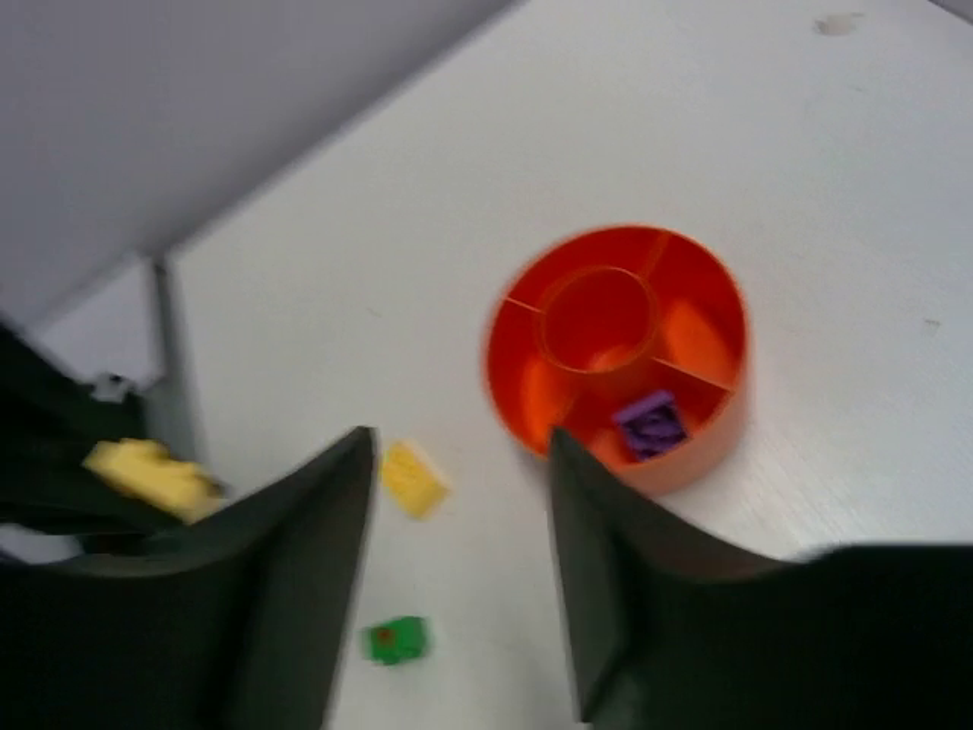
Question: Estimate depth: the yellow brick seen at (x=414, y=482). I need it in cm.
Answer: Maybe 43.2 cm.

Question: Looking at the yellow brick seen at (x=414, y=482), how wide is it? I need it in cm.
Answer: My estimate is 3.4 cm.

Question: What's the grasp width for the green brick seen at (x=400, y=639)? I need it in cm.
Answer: Around 2.5 cm, I'd say.

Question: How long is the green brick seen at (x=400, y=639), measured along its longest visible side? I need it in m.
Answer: About 0.040 m.

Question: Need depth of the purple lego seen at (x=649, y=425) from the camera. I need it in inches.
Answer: It's roughly 12.6 in from the lens.

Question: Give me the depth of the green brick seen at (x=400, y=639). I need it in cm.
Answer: It's about 37.6 cm away.

